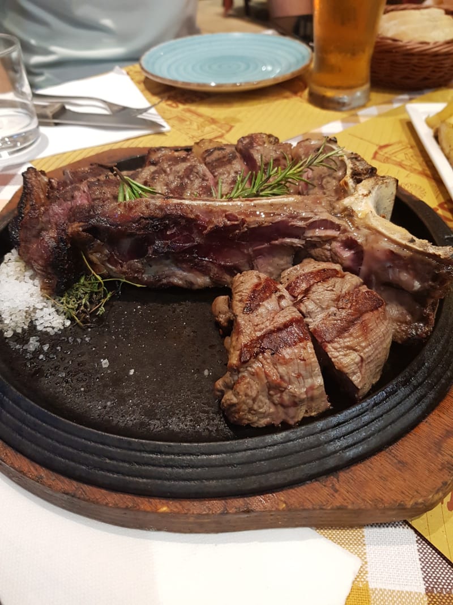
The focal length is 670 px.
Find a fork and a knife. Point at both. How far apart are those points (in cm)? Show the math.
Fork: at (107, 103), depth ≈ 67.1 cm
Knife: at (92, 118), depth ≈ 66.2 cm
Offset in the image plane ≈ 2.2 cm
Depth offset = 67.1 − 66.2 = 0.9 cm
Distance = √(offset in the image plane² + depth offset²) = √(2.2² + 0.9²) = 2.4 cm
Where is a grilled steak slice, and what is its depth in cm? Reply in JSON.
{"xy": [269, 358], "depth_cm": 40.7}
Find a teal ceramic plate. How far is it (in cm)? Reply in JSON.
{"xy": [226, 61], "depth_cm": 74.8}
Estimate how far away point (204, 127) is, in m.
0.679
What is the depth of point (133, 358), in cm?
44.9
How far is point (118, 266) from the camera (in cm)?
47.9
